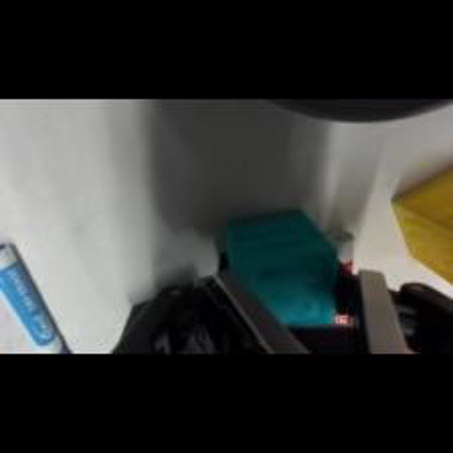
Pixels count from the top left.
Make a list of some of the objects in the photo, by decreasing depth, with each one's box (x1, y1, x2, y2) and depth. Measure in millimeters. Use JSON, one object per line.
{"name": "blue dry erase marker", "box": [0, 245, 69, 354], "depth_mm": 166}
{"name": "yellow block", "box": [392, 170, 453, 283], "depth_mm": 149}

